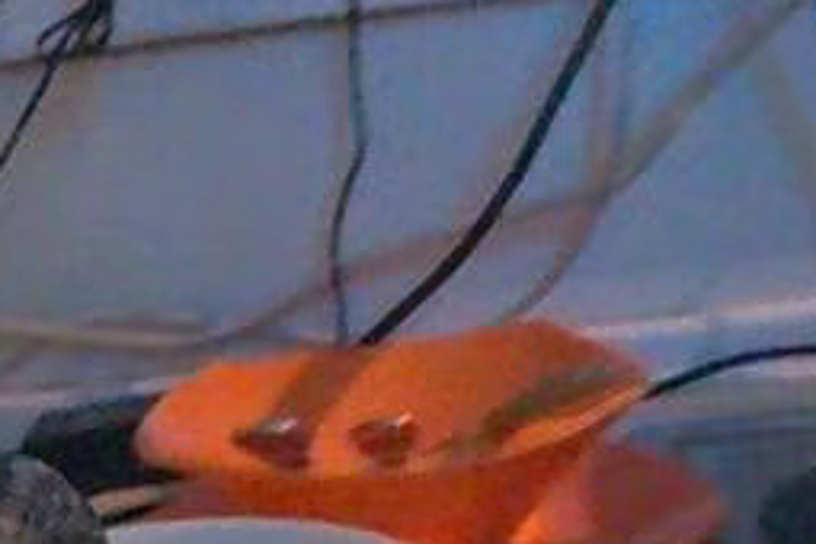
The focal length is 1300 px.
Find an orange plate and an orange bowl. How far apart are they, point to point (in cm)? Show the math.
Orange plate: at (632, 510), depth ≈ 46.8 cm
Orange bowl: at (459, 494), depth ≈ 41.3 cm
Difference across the image ≈ 6.5 cm
Depth difference = 46.8 - 41.3 = 5.5 cm
Straight-line distance = √(difference across the image² + depth difference²) = √(6.5² + 5.5²) = 8.5 cm
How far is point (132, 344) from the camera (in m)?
0.625
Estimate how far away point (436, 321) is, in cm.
62.1
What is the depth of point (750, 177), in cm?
59.4
